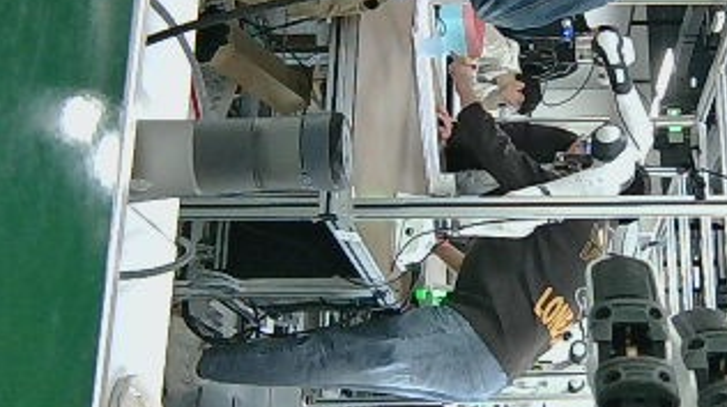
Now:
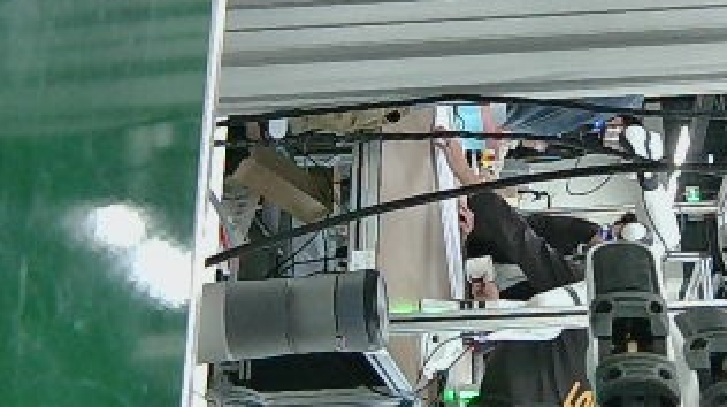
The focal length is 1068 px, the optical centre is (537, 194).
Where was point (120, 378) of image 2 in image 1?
[63, 7]
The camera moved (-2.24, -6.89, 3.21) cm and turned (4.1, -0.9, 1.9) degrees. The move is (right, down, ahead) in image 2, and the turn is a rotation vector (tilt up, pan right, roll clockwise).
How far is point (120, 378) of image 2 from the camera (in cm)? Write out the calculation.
In image 1: (63, 7)
Lens distortion: small
Without the rotation = (63, 7) rotated by (-4.1, 0.9, -1.9) degrees = (83, 101)
Shift in y = 101 - 378 = -277 px
Pixels from centre = 101 - 194 = -93 px
Depth = (focal length * move down - pixels from centre * move ahead) / shift = (1068 * (-6.89) - (-93) * 3.21) / (-277) = (-7358.52 - (-298.53)) / (-277) = -7059.99 / (-277) = 25.5 cm
